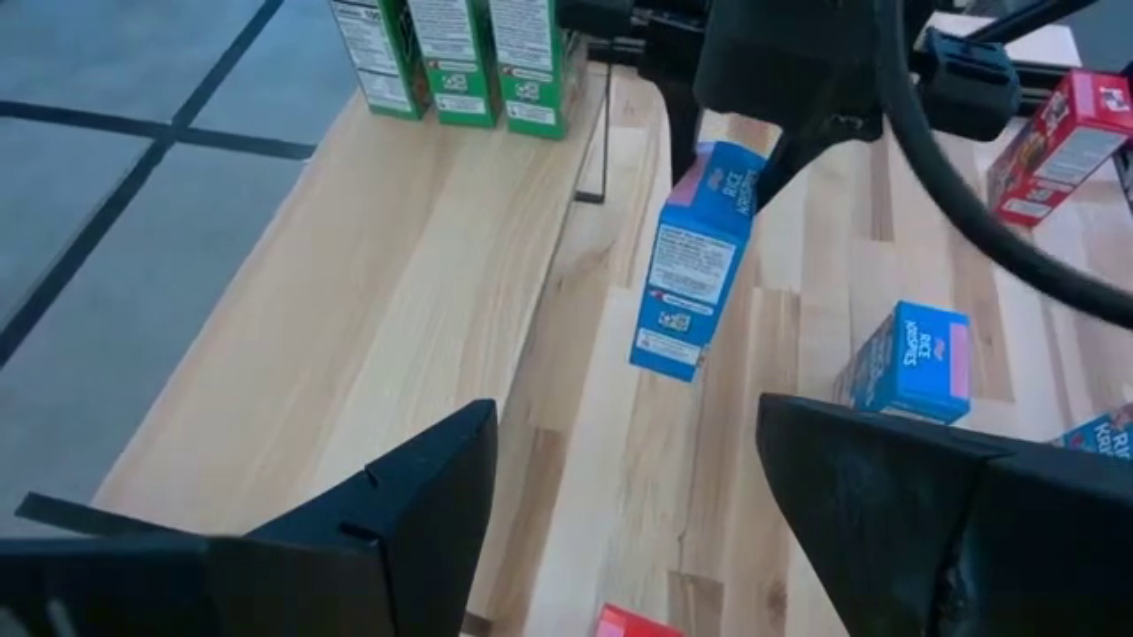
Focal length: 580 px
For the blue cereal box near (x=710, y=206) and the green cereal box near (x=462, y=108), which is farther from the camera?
the green cereal box
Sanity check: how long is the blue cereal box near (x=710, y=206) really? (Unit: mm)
139 millimeters
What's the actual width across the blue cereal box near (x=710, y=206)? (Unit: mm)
41 millimeters
